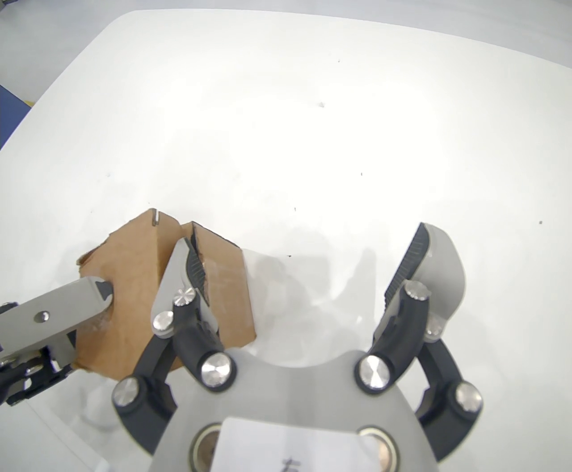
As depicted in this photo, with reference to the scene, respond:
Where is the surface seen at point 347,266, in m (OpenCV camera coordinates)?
(0.048, 0.033, 0.192)

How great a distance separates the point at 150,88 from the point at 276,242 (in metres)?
0.314

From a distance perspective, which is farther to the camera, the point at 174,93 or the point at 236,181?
the point at 174,93

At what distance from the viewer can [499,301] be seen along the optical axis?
16.9cm

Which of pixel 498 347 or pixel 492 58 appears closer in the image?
pixel 498 347

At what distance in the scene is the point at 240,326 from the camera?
6.21 inches

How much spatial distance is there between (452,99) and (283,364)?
322 mm

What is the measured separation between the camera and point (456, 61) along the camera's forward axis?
25.4 cm

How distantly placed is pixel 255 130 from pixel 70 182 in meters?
0.257

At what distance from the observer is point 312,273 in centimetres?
19.3

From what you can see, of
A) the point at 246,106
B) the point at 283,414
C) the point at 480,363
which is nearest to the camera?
the point at 283,414

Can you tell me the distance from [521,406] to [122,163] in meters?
0.457

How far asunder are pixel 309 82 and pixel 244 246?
0.727 feet

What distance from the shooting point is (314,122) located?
9.72 inches

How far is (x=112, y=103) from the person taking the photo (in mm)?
303

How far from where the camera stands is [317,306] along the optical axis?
18.3 cm

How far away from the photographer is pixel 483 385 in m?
0.152

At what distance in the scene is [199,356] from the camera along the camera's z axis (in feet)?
0.208

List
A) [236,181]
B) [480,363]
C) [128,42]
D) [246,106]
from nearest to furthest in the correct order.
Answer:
1. [480,363]
2. [236,181]
3. [246,106]
4. [128,42]

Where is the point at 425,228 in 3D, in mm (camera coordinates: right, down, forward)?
(53, 0, 87)

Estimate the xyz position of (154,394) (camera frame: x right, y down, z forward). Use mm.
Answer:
(-45, 54, 66)

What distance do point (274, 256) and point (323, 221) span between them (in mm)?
57
